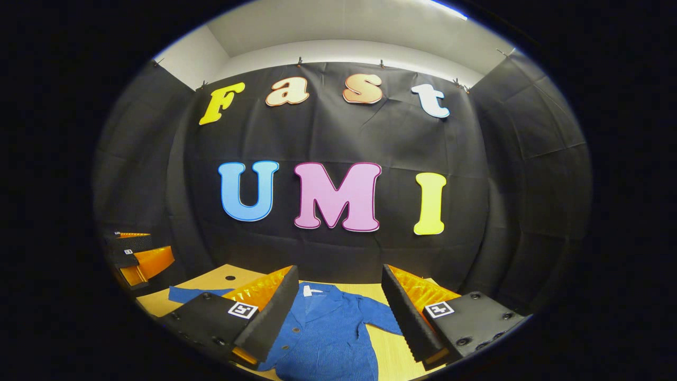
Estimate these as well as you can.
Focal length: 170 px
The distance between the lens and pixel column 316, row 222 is 688 mm.
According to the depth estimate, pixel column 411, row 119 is 694 mm from the camera.
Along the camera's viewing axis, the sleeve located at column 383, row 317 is 425 mm out.
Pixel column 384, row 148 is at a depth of 688 mm.
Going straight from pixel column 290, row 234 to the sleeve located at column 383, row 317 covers 539 mm.
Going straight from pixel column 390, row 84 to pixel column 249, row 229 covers 1116 mm.
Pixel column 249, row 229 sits 696 mm from the camera.
